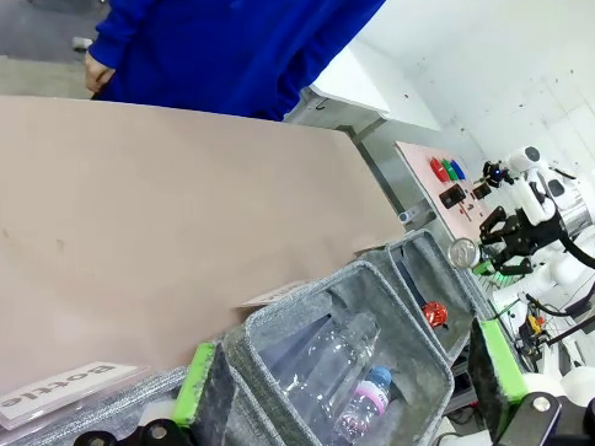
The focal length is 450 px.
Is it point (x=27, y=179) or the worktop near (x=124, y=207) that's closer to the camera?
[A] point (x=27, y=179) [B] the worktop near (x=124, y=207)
[A] point (x=27, y=179)
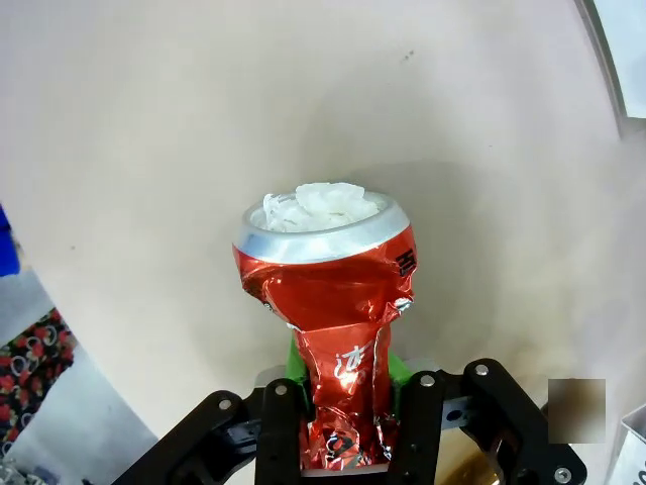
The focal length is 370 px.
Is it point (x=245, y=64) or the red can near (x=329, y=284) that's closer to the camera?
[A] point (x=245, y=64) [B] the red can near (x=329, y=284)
[B] the red can near (x=329, y=284)
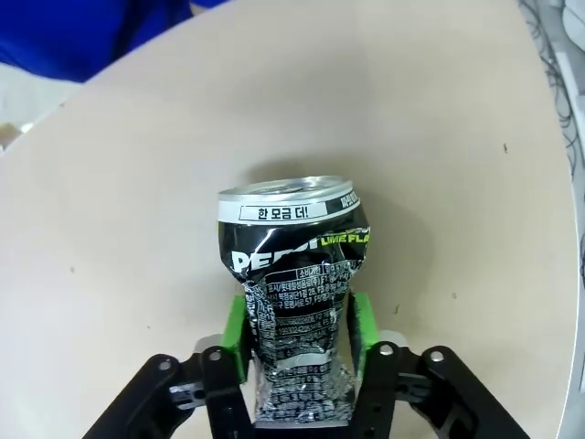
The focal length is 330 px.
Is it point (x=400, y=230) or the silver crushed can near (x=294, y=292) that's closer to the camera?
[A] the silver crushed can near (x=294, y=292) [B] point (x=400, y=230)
[A] the silver crushed can near (x=294, y=292)
